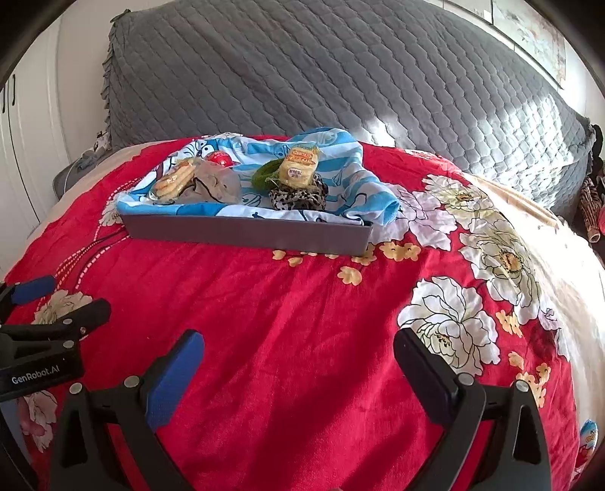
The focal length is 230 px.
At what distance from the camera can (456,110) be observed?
432 millimetres

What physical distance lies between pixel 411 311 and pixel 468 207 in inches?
9.36

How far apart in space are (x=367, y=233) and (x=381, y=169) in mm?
219

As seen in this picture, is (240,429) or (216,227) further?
(216,227)

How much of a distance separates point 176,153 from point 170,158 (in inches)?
0.86

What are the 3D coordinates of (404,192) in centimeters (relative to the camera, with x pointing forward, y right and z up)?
(30.5, 14.9, 10.3)

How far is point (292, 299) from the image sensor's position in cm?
18.4

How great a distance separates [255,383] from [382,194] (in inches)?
7.06

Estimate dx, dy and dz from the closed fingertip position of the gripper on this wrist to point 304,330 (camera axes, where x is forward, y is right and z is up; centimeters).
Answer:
(3.6, 0.1, -1.2)

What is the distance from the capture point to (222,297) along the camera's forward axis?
7.26 inches

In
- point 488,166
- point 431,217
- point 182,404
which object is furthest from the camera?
point 488,166

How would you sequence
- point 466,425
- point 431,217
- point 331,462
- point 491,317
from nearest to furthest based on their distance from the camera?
point 466,425 < point 331,462 < point 491,317 < point 431,217

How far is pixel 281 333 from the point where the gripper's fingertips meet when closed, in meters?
0.039

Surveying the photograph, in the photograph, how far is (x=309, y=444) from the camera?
10.6 cm

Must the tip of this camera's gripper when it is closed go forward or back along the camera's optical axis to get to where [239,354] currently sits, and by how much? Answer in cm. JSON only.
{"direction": "forward", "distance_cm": 2.1}

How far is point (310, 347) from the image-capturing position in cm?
15.5

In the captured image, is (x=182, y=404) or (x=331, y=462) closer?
(x=331, y=462)

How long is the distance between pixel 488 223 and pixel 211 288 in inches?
14.47

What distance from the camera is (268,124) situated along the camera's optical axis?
526 millimetres

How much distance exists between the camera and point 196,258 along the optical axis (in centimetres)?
21.6

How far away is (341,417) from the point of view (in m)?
0.117

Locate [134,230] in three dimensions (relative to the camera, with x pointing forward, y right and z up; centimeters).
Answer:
(22.9, -20.5, 4.1)

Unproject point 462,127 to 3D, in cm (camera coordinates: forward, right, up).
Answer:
(45.9, 45.7, 38.8)

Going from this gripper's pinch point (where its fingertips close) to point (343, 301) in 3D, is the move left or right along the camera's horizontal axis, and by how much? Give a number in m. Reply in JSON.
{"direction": "right", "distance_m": 0.032}

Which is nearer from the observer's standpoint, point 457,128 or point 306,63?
point 306,63

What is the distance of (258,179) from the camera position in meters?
0.272

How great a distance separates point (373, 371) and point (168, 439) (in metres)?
0.146
